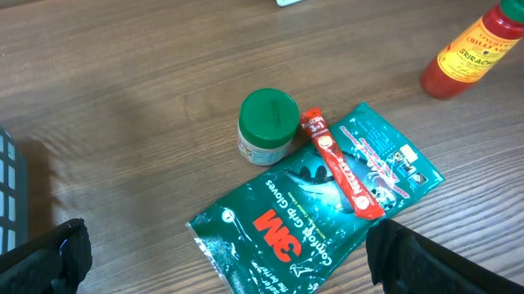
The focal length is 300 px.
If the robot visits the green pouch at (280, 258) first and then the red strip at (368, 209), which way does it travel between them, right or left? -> Right.
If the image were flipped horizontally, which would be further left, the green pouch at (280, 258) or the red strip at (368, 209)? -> The red strip.
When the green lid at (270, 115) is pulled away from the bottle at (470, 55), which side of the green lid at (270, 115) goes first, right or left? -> Left.
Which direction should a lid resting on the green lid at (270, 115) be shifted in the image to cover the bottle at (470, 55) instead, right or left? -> Right.
